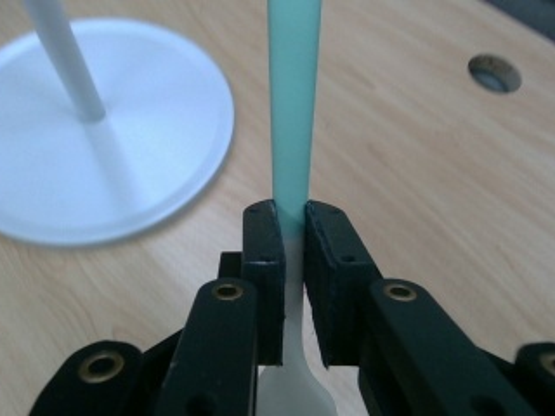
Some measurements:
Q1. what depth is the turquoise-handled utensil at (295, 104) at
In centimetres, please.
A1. I'd say 8.3 centimetres.

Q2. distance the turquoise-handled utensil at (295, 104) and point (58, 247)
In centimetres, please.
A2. About 21.3 centimetres.

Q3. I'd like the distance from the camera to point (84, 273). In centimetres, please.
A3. Point (84, 273) sits about 22.9 centimetres away.

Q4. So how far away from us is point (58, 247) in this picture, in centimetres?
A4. Maybe 23.3 centimetres.

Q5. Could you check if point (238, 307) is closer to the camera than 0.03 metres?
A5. Nope.

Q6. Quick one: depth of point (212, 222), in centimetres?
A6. Point (212, 222) sits about 25.5 centimetres away.

